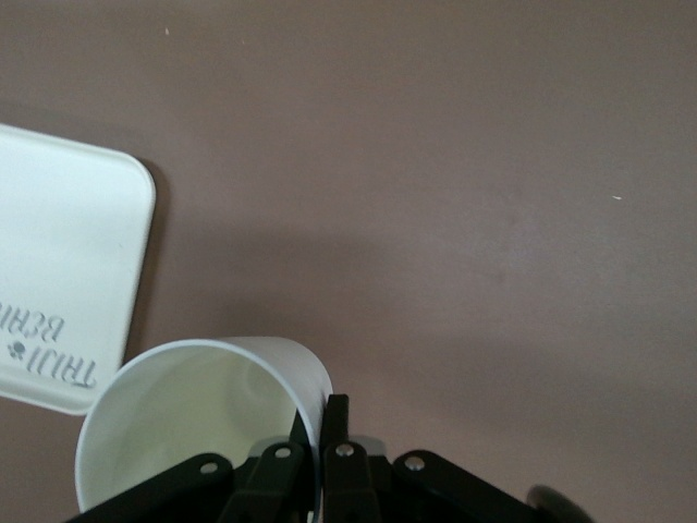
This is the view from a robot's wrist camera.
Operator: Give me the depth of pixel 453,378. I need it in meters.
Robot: 0.339 m
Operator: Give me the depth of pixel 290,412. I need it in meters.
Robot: 0.222 m
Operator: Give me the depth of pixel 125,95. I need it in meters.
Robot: 0.348 m
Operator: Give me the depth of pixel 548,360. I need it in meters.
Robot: 0.334 m
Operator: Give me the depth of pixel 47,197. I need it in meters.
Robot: 0.352 m
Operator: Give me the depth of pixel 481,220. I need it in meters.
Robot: 0.333 m
